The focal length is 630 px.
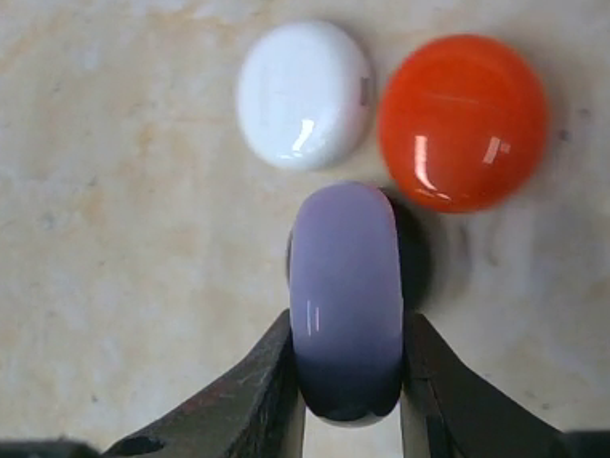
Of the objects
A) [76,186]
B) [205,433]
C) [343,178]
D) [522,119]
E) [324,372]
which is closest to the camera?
[205,433]

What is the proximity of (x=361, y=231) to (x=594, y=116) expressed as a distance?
3.29 inches

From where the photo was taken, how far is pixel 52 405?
329 millimetres

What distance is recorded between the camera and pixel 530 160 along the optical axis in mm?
158

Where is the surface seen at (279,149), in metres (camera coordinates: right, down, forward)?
(-0.008, -0.025, 0.203)

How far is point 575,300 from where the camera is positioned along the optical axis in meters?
0.16

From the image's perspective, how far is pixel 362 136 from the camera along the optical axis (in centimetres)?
19.9

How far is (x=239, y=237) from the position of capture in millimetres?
243

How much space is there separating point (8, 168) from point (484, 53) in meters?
0.28

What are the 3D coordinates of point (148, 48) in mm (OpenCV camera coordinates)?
(-65, -76, 273)

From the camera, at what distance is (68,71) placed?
1.018ft

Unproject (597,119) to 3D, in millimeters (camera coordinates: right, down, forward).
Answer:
(78, -29, 159)

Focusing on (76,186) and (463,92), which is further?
(76,186)

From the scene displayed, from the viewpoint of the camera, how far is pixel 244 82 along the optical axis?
0.693ft

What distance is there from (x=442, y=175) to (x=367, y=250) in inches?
2.33

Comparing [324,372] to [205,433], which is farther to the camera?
[324,372]

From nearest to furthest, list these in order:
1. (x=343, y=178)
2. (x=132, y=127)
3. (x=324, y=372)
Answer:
(x=324, y=372)
(x=343, y=178)
(x=132, y=127)

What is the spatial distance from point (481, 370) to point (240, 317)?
98mm

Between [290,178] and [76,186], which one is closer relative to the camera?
[290,178]

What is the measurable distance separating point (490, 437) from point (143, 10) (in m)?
0.25

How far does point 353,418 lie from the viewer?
11.4cm

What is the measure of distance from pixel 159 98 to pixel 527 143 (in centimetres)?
16.6

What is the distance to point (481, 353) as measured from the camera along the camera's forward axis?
18.2cm
